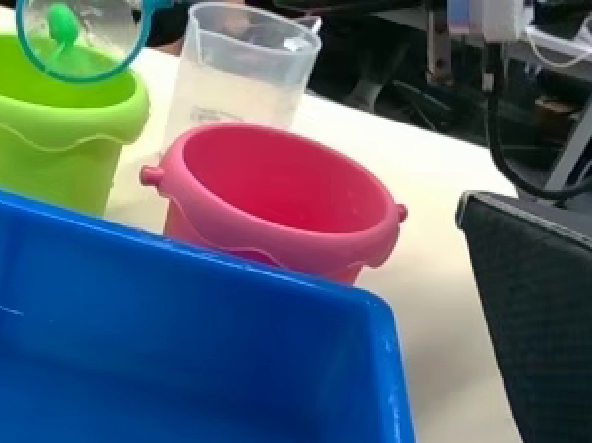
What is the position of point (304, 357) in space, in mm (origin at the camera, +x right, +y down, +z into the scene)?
(2, 54, 312)

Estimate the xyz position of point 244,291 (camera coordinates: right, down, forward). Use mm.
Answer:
(-21, 27, 304)

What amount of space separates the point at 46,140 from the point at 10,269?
0.242ft

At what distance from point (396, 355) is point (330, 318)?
0.038 meters

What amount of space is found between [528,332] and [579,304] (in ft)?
0.035

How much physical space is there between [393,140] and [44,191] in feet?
1.201

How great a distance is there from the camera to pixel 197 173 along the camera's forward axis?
1.240ft

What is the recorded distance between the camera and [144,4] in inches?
14.92

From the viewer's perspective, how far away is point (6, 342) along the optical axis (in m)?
0.306

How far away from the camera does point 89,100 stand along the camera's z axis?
15.62 inches

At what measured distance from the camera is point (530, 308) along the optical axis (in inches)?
3.45

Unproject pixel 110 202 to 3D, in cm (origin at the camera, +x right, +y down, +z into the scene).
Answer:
(-10.4, -1.0, 42.3)

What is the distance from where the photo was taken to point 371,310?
30.3 centimetres

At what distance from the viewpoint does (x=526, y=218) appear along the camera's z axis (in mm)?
90

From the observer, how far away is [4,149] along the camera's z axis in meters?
0.345

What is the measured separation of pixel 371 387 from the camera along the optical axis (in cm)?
26.9

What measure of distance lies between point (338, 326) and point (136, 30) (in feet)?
0.611
